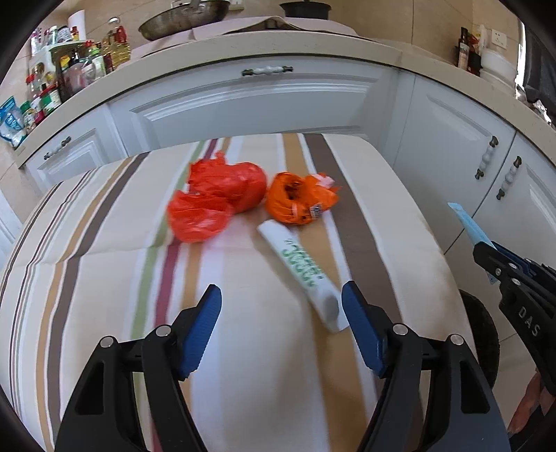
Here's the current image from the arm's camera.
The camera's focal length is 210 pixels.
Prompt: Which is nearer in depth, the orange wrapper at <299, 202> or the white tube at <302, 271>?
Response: the white tube

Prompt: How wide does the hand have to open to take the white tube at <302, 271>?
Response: about 1.7 cm

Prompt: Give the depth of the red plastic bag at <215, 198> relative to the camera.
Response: about 14.7 cm

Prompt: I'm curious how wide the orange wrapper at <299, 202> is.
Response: about 3.7 cm

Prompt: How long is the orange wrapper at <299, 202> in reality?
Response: about 5.7 cm

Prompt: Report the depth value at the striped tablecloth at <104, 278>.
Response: about 14.0 cm

